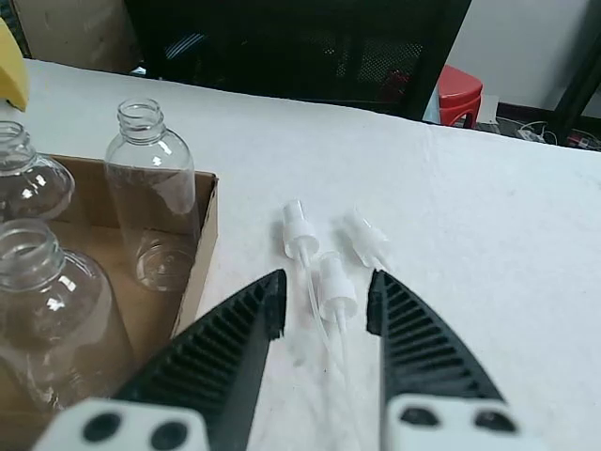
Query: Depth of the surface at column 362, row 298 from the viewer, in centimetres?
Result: That's 29.1 cm.
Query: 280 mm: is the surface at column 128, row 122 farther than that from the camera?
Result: No
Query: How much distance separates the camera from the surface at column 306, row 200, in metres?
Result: It's roughly 0.367 m from the lens.
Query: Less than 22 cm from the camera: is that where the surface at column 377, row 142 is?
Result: No
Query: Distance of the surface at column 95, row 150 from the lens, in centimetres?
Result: It's roughly 38.2 cm from the lens.
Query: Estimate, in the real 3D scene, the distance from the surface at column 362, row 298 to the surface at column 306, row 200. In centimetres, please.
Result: Close to 10.9 cm.
